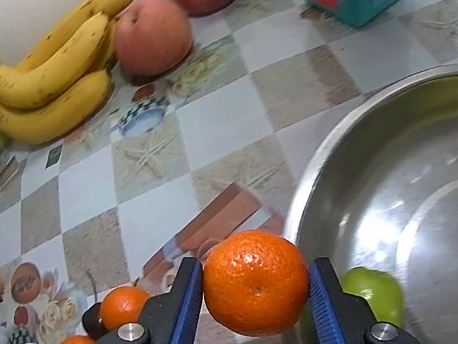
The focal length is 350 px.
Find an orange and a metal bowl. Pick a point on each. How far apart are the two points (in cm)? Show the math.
Orange: at (255, 273), depth: about 11.1 cm
Metal bowl: at (430, 186), depth: about 18.9 cm
Offset across the image: about 11.0 cm
Depth offset = 18.9 - 11.1 = 7.8 cm
Straight-line distance = sqrt(offset across the image^2 + depth offset^2) = sqrt(11.0^2 + 7.8^2) = 13.5 cm
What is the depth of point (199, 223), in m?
0.229
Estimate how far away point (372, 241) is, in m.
0.188
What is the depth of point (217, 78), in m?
0.276
